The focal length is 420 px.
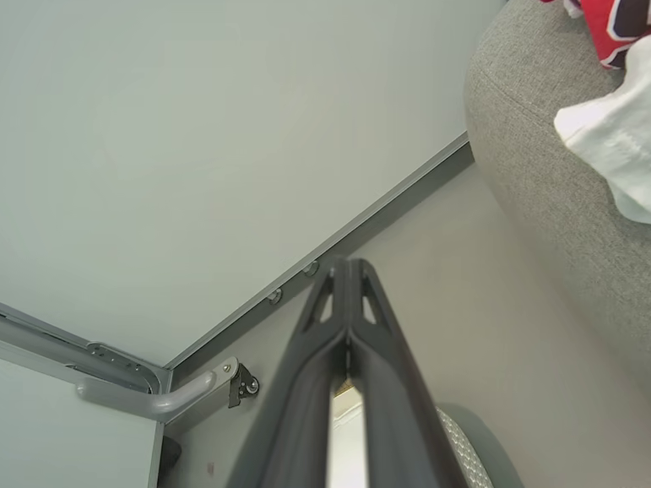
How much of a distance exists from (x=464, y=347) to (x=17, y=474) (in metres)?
0.651

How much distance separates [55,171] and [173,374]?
52.0cm

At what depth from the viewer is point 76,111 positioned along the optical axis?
551mm

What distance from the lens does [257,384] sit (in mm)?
783

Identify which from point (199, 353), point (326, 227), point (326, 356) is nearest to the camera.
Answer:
point (326, 356)

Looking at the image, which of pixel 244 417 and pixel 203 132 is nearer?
pixel 203 132

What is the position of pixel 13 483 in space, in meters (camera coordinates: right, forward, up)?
(-0.433, 0.568, -0.333)

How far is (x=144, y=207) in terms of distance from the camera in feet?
2.163

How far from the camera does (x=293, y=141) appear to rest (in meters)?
0.632

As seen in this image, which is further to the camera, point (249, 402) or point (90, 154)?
point (249, 402)

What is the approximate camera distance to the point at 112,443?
2.320 feet

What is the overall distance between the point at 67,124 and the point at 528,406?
68.7 centimetres

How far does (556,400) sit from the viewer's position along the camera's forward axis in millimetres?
450

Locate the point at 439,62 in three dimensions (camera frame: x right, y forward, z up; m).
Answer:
(0.167, 0.592, 0.265)

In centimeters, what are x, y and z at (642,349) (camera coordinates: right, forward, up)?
(16.2, 20.6, -5.4)

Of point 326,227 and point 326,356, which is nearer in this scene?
point 326,356

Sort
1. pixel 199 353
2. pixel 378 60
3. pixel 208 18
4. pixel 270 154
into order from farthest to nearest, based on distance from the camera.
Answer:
pixel 199 353, pixel 270 154, pixel 378 60, pixel 208 18

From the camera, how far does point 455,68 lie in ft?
1.972

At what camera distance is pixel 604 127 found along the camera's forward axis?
0.147 metres

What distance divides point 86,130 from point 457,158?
0.610 meters

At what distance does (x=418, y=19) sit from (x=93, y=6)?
41.0 cm

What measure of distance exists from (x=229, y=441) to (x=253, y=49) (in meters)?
0.670

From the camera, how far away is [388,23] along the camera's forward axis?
21.55 inches
